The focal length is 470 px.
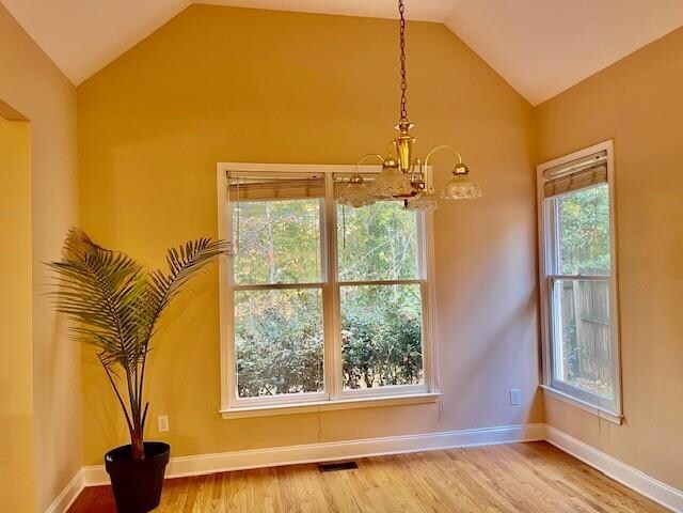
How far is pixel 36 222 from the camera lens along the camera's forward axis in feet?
8.43

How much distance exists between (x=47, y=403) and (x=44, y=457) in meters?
0.29

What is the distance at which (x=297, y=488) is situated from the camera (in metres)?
3.06

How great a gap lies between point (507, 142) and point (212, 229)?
7.93ft

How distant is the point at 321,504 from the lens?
2.86m

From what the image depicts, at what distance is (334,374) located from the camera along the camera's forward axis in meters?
3.54

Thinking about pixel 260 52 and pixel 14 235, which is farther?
pixel 260 52

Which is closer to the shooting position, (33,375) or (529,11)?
(33,375)

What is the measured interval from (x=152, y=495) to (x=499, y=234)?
3031 mm

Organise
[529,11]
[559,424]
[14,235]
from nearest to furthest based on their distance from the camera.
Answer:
[14,235]
[529,11]
[559,424]

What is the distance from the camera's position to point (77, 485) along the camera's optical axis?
3.05 m

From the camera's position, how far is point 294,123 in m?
3.49

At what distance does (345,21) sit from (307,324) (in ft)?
7.57

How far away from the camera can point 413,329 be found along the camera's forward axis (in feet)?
12.2

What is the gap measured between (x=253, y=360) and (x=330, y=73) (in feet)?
7.29

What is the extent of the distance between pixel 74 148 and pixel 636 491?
4.22m

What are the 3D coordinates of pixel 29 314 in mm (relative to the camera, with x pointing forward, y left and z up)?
(2492, 1650, -307)

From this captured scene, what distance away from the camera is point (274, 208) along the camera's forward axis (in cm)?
350

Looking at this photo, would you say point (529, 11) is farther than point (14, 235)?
Yes

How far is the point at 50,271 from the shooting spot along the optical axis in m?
2.77

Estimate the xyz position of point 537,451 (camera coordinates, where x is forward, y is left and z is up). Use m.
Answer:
(3.58, -1.49, -1.48)

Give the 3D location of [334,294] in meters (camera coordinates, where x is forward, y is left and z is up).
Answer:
(3.56, 0.05, -0.29)

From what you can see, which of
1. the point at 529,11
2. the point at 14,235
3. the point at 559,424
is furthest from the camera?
the point at 559,424
